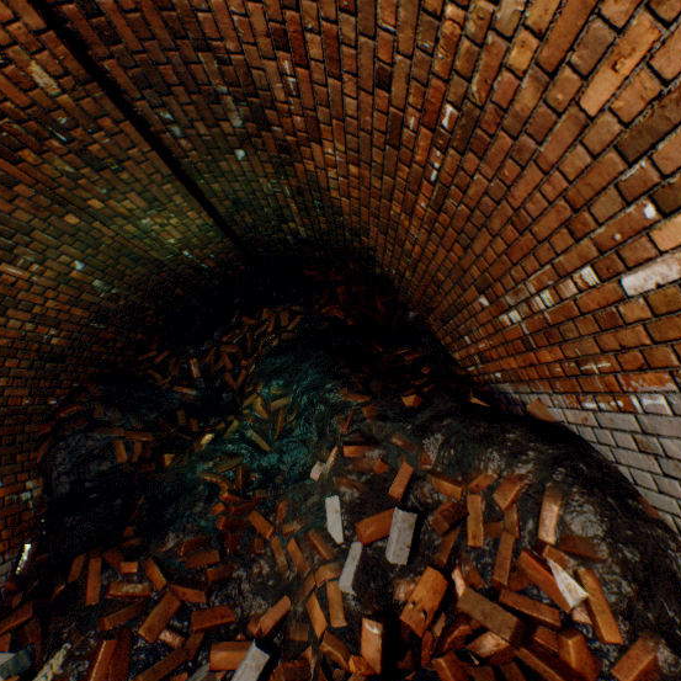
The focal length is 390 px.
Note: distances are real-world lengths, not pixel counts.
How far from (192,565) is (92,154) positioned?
290cm

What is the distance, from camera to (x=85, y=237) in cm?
348

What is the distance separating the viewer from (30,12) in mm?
1734

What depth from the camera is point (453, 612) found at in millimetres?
2218

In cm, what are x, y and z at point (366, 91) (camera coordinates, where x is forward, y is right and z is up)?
(202, 13, 126)

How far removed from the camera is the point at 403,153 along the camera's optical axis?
2.29 metres

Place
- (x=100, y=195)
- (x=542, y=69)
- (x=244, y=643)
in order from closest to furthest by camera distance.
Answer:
(x=542, y=69) < (x=244, y=643) < (x=100, y=195)

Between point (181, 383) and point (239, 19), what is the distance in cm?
415

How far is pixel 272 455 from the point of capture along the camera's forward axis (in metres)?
3.53

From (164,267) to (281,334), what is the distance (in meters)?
1.60

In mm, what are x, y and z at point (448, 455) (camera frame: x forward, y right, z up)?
(2598, 700, -748)

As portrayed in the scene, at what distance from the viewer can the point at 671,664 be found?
1611 millimetres

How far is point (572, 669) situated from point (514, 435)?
1.07 meters

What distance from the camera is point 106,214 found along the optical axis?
3.22 metres

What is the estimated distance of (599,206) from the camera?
143 centimetres

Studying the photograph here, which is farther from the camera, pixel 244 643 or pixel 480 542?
pixel 244 643

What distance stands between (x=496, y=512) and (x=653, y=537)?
0.69 m

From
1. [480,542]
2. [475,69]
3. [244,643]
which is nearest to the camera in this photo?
[475,69]

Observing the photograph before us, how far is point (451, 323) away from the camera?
3729 mm

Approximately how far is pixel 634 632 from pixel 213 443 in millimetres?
3248

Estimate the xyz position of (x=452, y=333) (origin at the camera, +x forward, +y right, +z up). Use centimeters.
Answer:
(384, 107, 7)

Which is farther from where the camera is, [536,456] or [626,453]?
[536,456]
